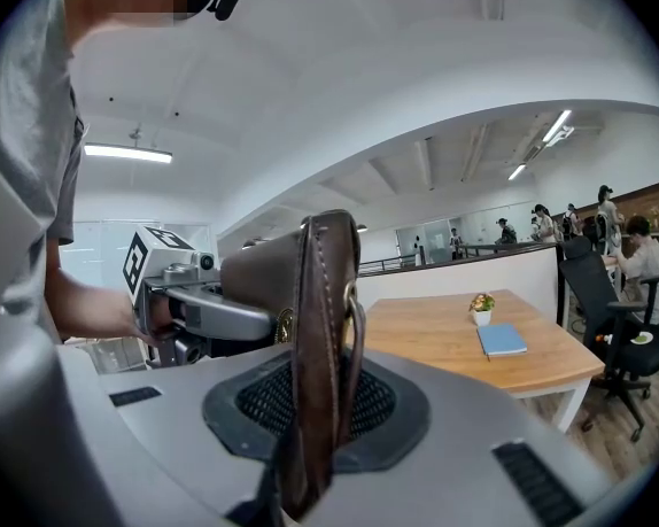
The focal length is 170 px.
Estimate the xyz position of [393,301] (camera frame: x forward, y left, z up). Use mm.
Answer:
(1365, -522, -312)

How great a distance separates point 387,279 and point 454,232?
686.8 cm

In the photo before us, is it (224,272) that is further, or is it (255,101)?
(255,101)

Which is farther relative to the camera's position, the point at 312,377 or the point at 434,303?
the point at 434,303

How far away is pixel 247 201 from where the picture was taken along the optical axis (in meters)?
2.624

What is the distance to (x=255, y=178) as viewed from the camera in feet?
8.189

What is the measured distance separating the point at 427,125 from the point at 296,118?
1736mm

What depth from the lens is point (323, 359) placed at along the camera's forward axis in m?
0.077

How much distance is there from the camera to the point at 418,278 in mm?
1316

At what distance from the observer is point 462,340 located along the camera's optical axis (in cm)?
56.8

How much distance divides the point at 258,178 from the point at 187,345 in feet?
9.408

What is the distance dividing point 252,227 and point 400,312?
6.356 m

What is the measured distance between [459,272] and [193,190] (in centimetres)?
437.6

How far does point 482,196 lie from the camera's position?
5056mm

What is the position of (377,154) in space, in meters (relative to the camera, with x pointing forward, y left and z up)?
(1.558, -0.491, 1.109)

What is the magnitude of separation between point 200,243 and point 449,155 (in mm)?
6764

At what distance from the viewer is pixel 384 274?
1.476 meters

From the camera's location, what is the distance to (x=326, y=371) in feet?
0.247

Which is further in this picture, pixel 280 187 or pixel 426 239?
pixel 426 239

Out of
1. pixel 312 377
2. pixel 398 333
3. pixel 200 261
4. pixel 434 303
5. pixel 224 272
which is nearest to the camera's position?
pixel 312 377

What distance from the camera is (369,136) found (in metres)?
1.438

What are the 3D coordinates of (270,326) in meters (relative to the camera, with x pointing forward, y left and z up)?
(0.126, 0.045, -0.049)

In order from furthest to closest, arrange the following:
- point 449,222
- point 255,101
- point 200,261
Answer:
point 449,222 → point 255,101 → point 200,261
